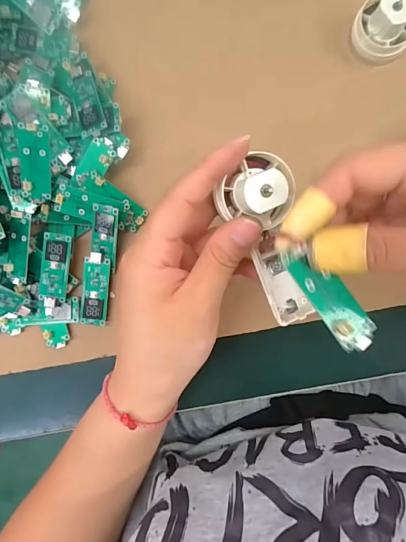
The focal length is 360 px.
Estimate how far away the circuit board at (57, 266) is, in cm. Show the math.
Edge pixels: (58, 234), (51, 299)
Actual span ≈ 4.6 cm
Apparent span = √((58 − 51)² + (299 − 234)²) = 65 px
Distance from the camera = focal length × actual span / apparent span = 360 × 4.6 / 65 = 25.5 cm
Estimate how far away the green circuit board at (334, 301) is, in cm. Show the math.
Edge pixels: (295, 251), (367, 348)
Actual span ≈ 5.3 cm
Apparent span = √((367 − 295)² + (348 − 251)²) = 121 px
Distance from the camera = focal length × actual span / apparent span = 360 × 5.3 / 121 = 15.8 cm
